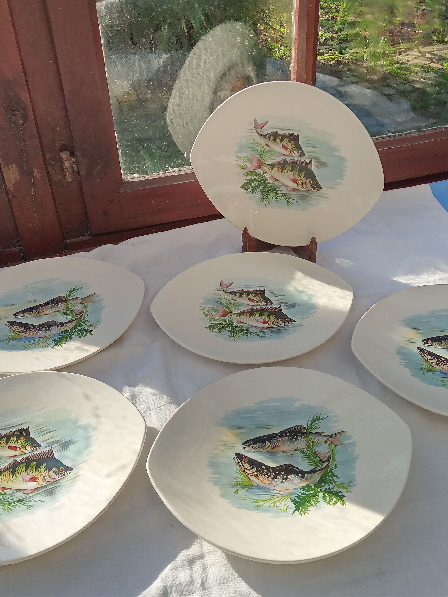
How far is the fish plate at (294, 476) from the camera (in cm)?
60.1
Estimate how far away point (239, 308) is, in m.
0.770
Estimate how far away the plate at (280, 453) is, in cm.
60.1
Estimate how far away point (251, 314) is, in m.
0.770
